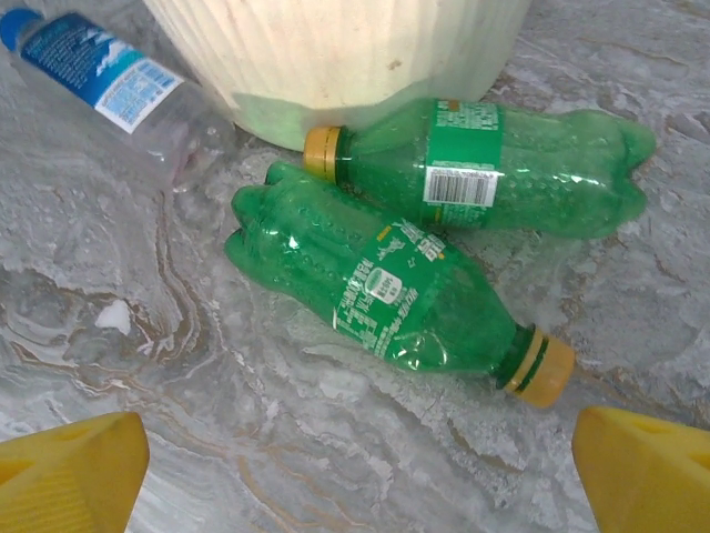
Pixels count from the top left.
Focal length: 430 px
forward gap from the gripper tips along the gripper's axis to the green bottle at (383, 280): 8.3 cm
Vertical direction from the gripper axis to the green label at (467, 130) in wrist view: Up
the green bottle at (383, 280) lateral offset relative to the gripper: Right by 1.0 cm
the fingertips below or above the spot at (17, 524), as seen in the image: Above
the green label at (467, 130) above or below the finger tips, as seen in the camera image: Above
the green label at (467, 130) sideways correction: Right by 4.8 cm
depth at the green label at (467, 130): 19.0 cm
